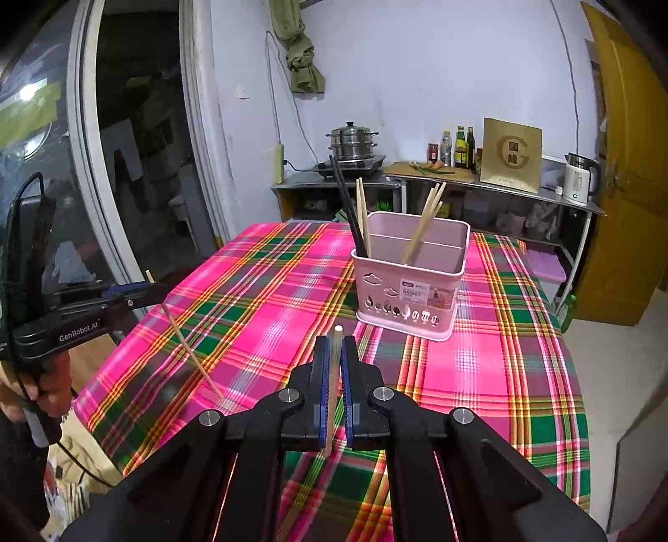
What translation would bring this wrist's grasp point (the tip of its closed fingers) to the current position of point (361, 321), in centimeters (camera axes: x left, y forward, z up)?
(-4.2, 25.4, -2.7)

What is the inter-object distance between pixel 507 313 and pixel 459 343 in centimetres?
11.6

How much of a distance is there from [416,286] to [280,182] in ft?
4.292

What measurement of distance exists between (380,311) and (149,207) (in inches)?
132.75

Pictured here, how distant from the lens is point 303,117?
4.975 ft

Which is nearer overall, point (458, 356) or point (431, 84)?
point (458, 356)

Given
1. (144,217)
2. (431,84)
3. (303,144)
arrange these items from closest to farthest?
(431,84) → (303,144) → (144,217)

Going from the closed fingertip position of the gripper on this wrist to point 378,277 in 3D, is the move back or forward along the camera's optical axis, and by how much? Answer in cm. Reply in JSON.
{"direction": "forward", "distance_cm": 19.9}

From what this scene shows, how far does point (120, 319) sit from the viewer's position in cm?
13.9

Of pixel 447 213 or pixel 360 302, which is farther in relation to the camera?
pixel 447 213

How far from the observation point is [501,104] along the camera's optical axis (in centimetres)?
98.1

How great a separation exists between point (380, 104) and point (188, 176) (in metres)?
1.463

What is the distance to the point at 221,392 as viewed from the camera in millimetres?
292

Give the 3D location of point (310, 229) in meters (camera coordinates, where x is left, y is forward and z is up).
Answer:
(0.061, 0.700, 0.137)

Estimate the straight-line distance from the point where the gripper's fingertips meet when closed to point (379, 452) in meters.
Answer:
0.169

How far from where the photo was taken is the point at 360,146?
1.263 meters

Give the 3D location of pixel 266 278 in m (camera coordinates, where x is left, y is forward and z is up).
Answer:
(0.135, 0.513, 0.002)

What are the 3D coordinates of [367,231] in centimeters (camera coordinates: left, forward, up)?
(-4.8, 34.7, 6.7)

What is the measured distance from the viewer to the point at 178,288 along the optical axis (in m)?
0.524

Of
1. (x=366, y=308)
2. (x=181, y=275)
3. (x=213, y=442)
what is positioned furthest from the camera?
(x=181, y=275)

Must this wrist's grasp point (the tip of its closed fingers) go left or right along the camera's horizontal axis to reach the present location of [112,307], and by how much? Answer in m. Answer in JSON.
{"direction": "left", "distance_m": 0.160}

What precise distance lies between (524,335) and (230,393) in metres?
0.423

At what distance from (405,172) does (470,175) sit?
33.8 cm

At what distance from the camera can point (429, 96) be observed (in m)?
1.162

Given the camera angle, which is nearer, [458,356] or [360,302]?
[458,356]

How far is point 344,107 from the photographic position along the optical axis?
1417 millimetres

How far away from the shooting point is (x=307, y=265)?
0.538m
